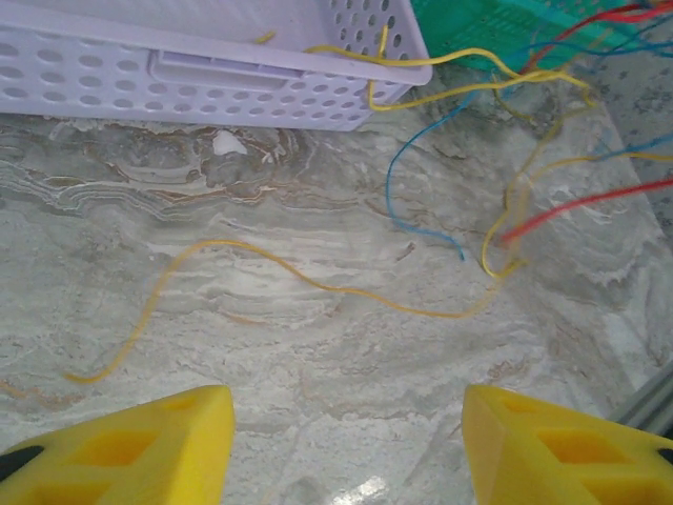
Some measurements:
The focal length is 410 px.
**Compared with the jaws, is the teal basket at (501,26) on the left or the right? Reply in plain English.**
The teal basket at (501,26) is positioned to the gripper's right.

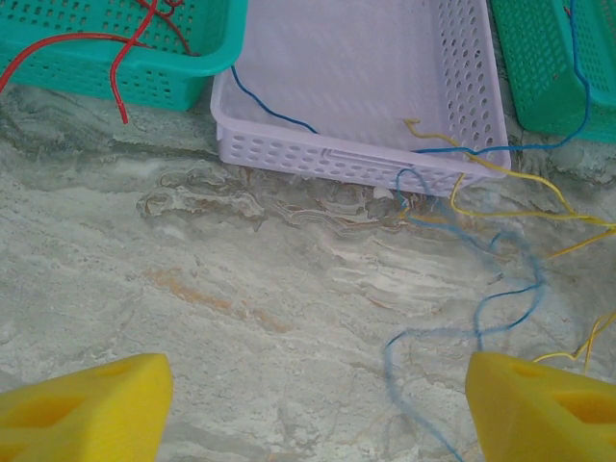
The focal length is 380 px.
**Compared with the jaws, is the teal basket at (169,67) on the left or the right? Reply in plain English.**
The teal basket at (169,67) is positioned to the gripper's left.

